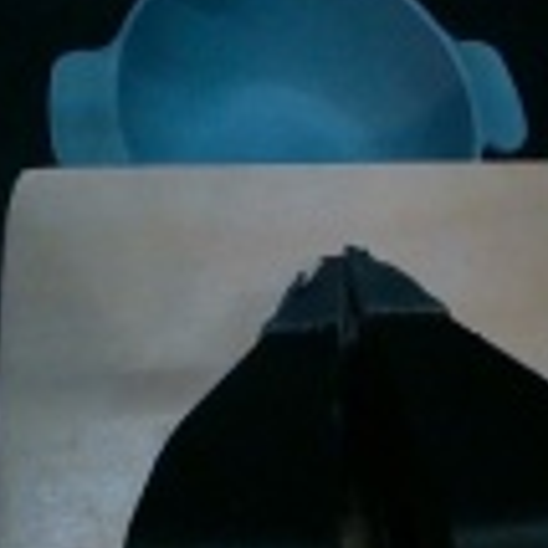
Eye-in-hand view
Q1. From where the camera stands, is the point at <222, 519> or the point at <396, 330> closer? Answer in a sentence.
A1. The point at <222, 519> is closer.

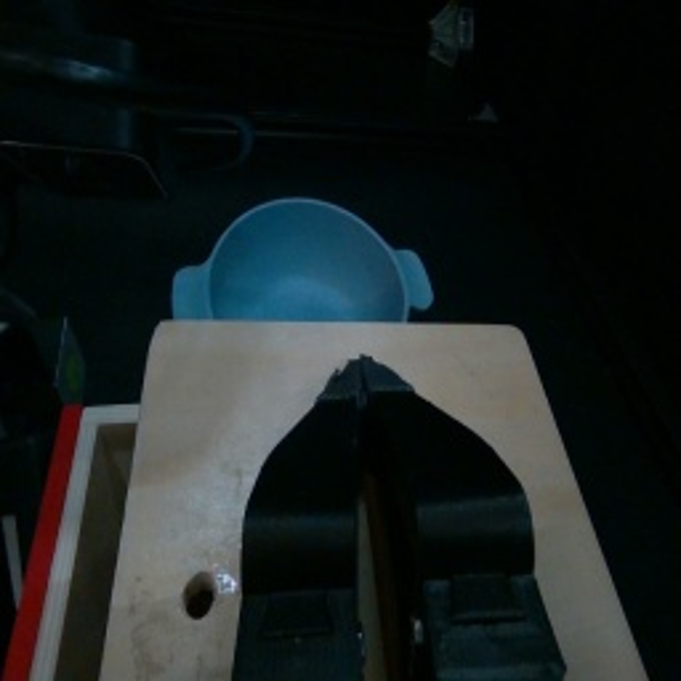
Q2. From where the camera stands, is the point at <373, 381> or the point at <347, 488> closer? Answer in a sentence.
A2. The point at <347, 488> is closer.

